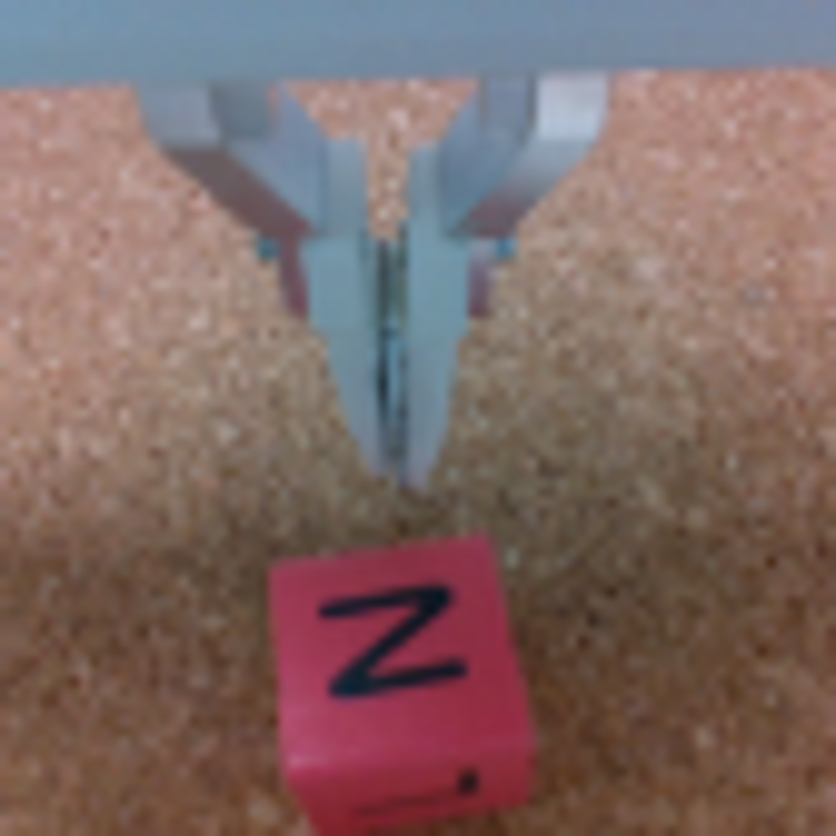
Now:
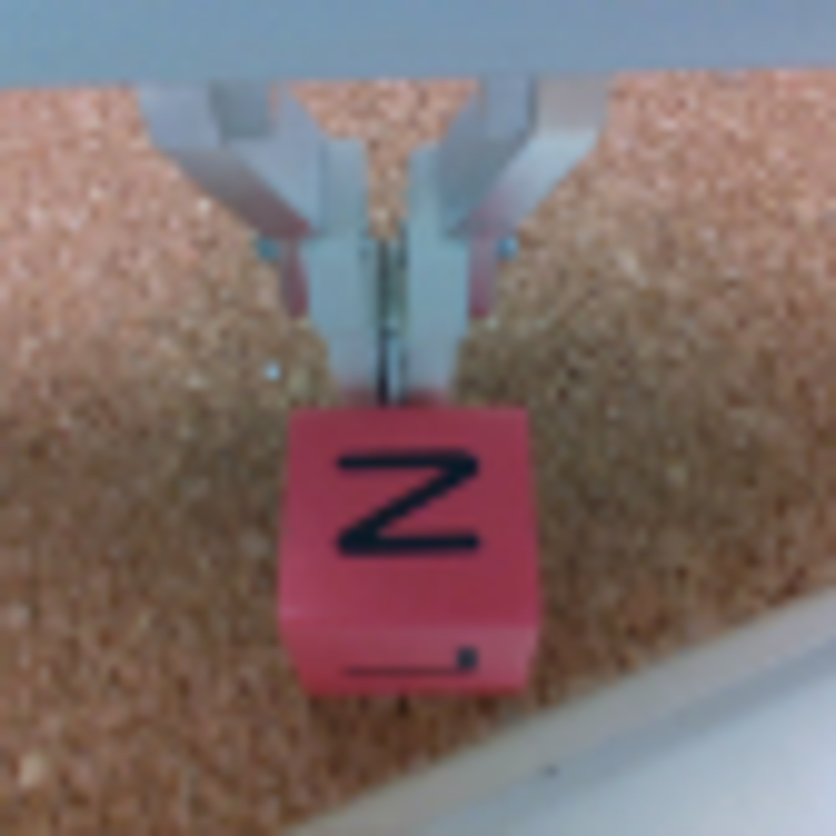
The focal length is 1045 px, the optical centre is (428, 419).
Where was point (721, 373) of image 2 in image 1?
[749, 621]
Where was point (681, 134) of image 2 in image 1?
[707, 355]
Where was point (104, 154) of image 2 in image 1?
[134, 375]
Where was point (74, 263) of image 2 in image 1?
[98, 493]
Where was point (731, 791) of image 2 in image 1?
out of view
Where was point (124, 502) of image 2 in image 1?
[132, 759]
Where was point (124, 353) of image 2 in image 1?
[141, 591]
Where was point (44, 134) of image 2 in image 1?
[77, 355]
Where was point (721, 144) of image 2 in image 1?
[748, 366]
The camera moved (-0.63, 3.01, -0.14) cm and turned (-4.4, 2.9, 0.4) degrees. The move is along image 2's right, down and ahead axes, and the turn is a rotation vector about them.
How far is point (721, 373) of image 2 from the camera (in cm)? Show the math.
Same point in image 1: (749, 621)
Lens distortion: small
With the camera's turn undone = (749, 621) rotated by (4.4, -2.9, -0.4) degrees = (690, 535)
Disparity in y = 535 - 373 = 162 px
Pixels from centre = 535 - 419 = 116 px
Depth = (focal length * move down - pixels from centre * move ahead) / disparity = (1045 * 3.01 - 116 * (-0.14)) / 162 = (3145.45 - (-16.24)) / 162 = 3161.69 / 162 = 19.5 cm
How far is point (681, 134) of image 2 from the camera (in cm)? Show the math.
Same point in image 1: (707, 355)
Lens distortion: small
With the camera's turn undone = (707, 355) rotated by (4.4, -2.9, -0.4) degrees = (652, 273)
Disparity in y = 273 - 134 = 139 px
Pixels from centre = 273 - 419 = -146 px
Depth = (focal length * move down - pixels from centre * move ahead) / disparity = (1045 * 3.01 - (-146) * (-0.14)) / 139 = (3145.45 - 20.44) / 139 = 3125.01 / 139 = 22.5 cm
